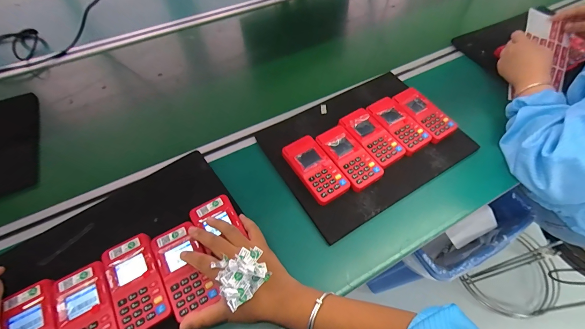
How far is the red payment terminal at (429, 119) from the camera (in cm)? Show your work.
Opposite edges: (405, 89), (446, 136)
Real size ≈ 12.1 cm
Apparent size = √((446 − 405)² + (136 − 89)²) = 62 px
Focal length ≈ 270 px
Depth = focal length × real size / apparent size = 270 × 12.1 / 62 = 52.7 cm
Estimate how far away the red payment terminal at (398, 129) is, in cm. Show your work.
Opposite edges: (378, 100), (421, 148)
Real size ≈ 12.1 cm
Apparent size = √((421 − 378)² + (148 − 100)²) = 64 px
Depth = focal length × real size / apparent size = 270 × 12.1 / 64 = 51.0 cm
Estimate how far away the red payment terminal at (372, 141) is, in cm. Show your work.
Opposite edges: (349, 113), (396, 161)
Real size ≈ 12.2 cm
Apparent size = √((396 − 349)² + (161 − 113)²) = 67 px
Depth = focal length × real size / apparent size = 270 × 12.2 / 67 = 49.2 cm
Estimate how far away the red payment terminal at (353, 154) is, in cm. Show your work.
Opposite edges: (330, 129), (371, 184)
Real size ≈ 12.0 cm
Apparent size = √((371 − 330)² + (184 − 129)²) = 69 px
Depth = focal length × real size / apparent size = 270 × 12.0 / 69 = 47.0 cm
